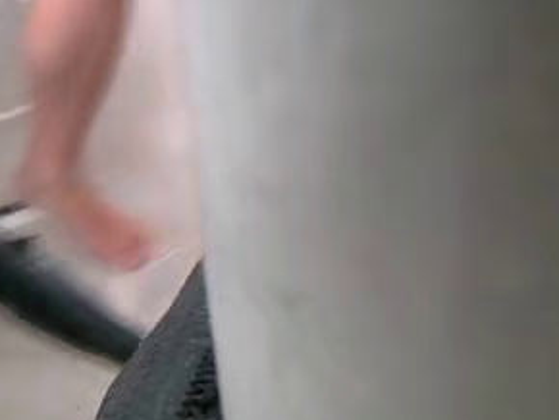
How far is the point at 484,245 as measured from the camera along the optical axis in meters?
0.052

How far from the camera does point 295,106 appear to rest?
5.4 cm

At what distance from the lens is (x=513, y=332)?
54 mm

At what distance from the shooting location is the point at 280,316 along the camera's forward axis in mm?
62

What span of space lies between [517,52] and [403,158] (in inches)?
0.41

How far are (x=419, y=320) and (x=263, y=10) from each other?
0.025 metres

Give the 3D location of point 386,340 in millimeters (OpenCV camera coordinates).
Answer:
(8, 10, 58)

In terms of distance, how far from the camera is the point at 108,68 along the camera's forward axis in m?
0.980

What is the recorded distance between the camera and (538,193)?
0.162 ft

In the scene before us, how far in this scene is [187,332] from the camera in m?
0.075

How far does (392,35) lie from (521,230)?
1.6 centimetres

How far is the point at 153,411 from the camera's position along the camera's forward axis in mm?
70

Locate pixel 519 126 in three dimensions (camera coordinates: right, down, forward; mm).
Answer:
(15, -5, 48)

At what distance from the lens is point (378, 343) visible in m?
0.058

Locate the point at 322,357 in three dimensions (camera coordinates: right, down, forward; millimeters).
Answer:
(4, 11, 61)
